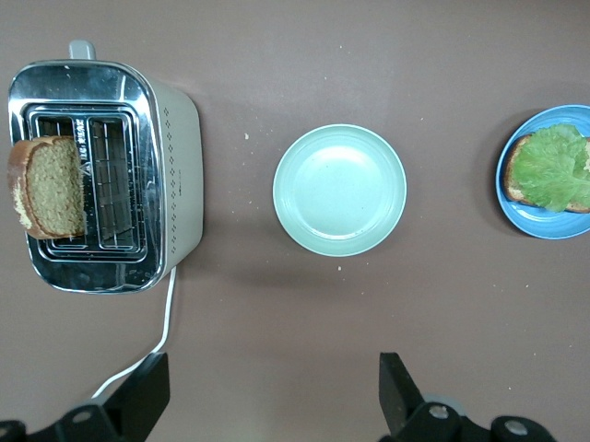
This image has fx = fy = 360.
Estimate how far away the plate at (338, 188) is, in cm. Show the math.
Real span: about 19.9 cm
Edge pixels: (273, 190), (406, 190)
Span in pixels = 406 - 273 = 133 px
Distance from the camera = focal length * real span / span in pixels = 360 * 19.9 / 133 = 53.9 cm
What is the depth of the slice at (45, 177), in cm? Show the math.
Real span: about 10.0 cm
Edge pixels: (41, 137), (51, 237)
Span in pixels = sqrt((51 - 41)^2 + (237 - 137)^2) = 100 px
Distance from the camera = focal length * real span / span in pixels = 360 * 10.0 / 100 = 36.0 cm
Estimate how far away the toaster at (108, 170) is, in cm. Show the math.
Real span: about 24.3 cm
Edge pixels: (98, 60), (120, 292)
Span in pixels = sqrt((120 - 98)^2 + (292 - 60)^2) = 233 px
Distance from the camera = focal length * real span / span in pixels = 360 * 24.3 / 233 = 37.5 cm
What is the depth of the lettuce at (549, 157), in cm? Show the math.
Real span: about 12.4 cm
Edge pixels: (546, 128), (555, 211)
Span in pixels = sqrt((555 - 546)^2 + (211 - 128)^2) = 83 px
Distance from the camera = focal length * real span / span in pixels = 360 * 12.4 / 83 = 53.8 cm
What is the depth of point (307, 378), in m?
0.624
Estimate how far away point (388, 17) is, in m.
0.506
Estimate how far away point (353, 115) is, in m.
0.533
